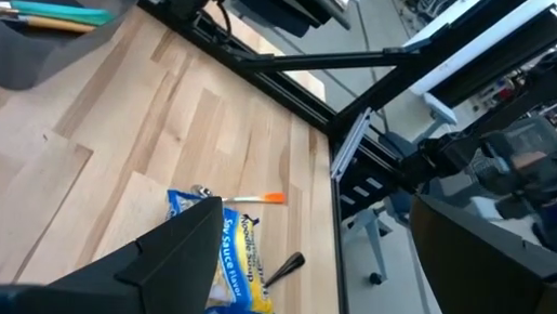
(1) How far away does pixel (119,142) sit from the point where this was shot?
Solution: 394 millimeters
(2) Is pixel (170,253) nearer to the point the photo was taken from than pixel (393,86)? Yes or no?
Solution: yes
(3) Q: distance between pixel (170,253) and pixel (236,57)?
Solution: 566 millimeters
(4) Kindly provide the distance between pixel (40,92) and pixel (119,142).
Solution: 91 millimeters
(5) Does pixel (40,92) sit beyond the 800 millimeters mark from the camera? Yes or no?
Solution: no
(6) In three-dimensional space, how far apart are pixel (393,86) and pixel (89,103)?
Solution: 482 millimeters
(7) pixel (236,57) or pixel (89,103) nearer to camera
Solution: pixel (89,103)
